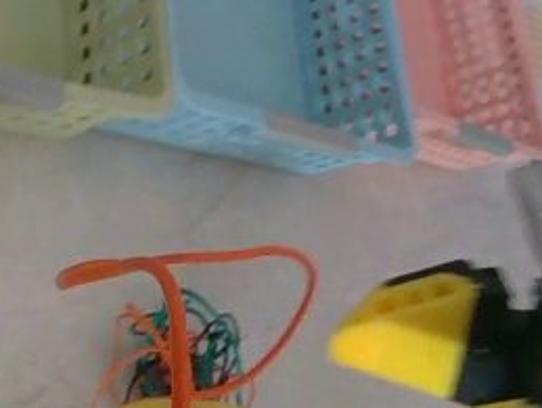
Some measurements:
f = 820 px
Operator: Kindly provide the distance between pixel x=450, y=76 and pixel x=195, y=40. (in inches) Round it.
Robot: 13
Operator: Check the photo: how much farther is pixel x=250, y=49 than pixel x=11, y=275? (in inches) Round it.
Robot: 7
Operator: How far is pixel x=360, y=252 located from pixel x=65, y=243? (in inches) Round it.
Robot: 10
